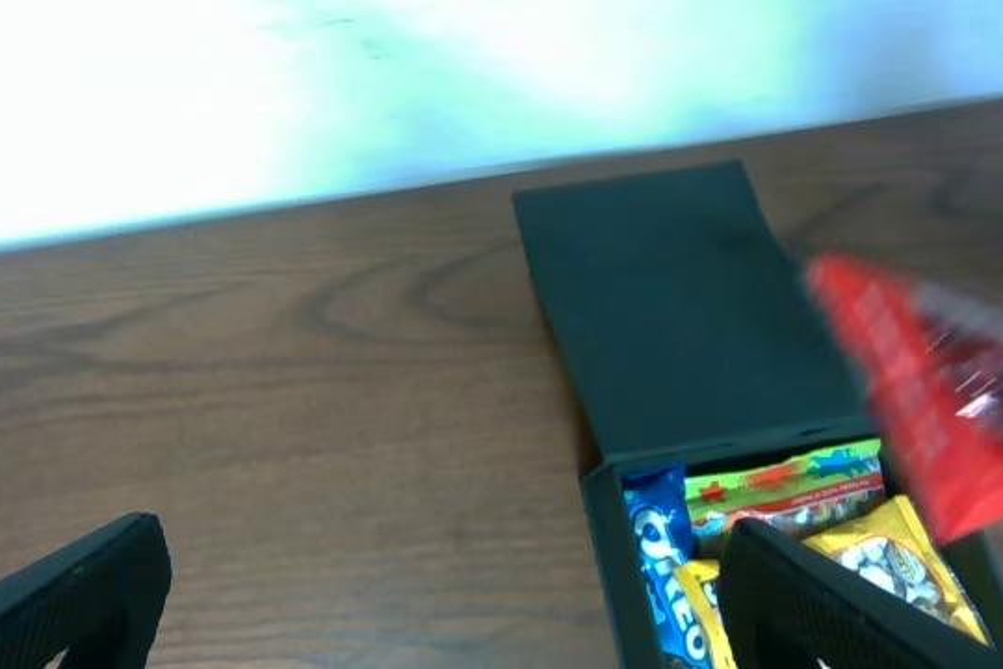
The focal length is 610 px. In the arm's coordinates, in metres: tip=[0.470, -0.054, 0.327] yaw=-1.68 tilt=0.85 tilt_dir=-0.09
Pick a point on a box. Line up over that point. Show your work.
Box: pixel (714, 380)
Spot straight below the gripper: (443, 578)
Offset right in the picture ≈ 0.171 m
Offset up in the picture ≈ 0.118 m
Picture right, in the arm's axes = (cos(yaw), sin(yaw)) = (cos(-1.68), sin(-1.68)) = (-0.109, -0.994)
Picture up, in the arm's axes = (-sin(yaw), cos(yaw)) = (0.994, -0.109)
Move = offset right × picture right + offset up × picture up = 0.171 × (-0.109, -0.994) + 0.118 × (0.994, -0.109) = (0.099, -0.183) m
New position = tip + move = (0.470, -0.054) + (0.099, -0.183) = (0.569, -0.237) m
Length of the move = √(0.099² + (-0.183)²) = 0.208 m
Lined up already (within 0.02 m)? 0.208 ≥ 0.02, so no
